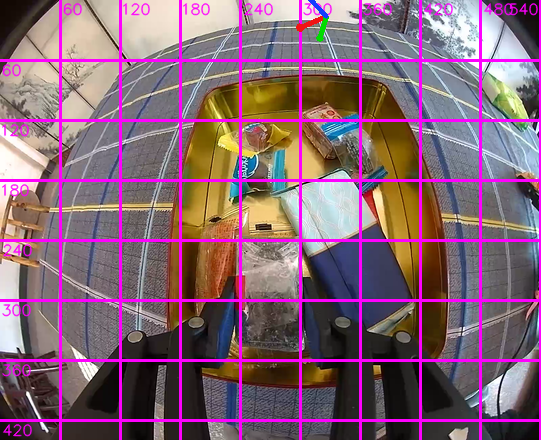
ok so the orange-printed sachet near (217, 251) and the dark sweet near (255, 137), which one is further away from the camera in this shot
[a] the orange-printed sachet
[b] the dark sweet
[b]
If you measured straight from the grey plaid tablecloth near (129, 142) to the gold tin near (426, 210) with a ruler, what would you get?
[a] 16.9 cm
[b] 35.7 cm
[b]
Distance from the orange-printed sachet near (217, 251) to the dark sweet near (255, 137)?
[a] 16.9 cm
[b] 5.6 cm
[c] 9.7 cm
[c]
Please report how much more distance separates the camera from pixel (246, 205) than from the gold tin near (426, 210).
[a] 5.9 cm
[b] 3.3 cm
[a]
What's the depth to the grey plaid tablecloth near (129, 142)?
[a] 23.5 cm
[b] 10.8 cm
[a]
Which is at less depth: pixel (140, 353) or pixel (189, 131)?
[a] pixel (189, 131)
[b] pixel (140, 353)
[b]
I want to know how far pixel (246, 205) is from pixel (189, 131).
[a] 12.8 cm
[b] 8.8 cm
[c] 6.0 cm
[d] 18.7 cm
[a]
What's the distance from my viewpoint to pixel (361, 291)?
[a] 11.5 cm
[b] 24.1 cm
[a]
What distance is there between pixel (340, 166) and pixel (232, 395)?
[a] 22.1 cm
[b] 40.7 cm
[a]
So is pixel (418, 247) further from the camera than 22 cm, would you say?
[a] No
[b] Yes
[a]
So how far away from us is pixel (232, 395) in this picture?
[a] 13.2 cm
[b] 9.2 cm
[a]
